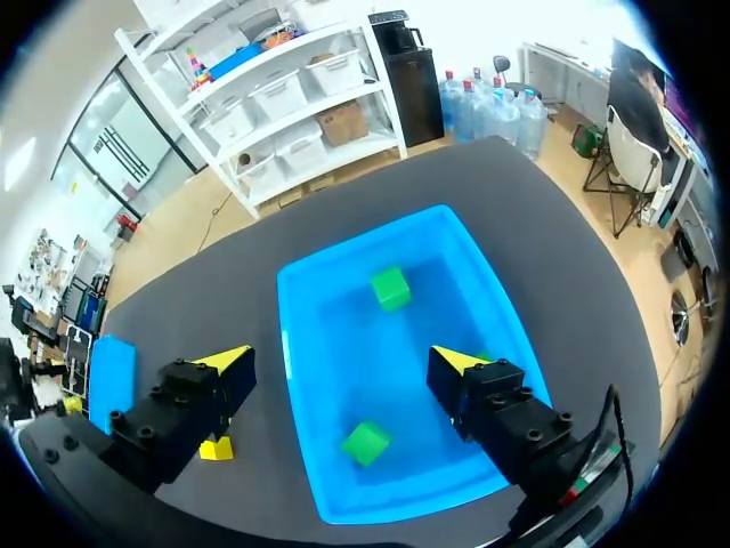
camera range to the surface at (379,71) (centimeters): 96.1
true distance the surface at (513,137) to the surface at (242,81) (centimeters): 173.7
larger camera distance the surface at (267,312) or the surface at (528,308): surface at (267,312)
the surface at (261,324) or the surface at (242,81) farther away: surface at (242,81)
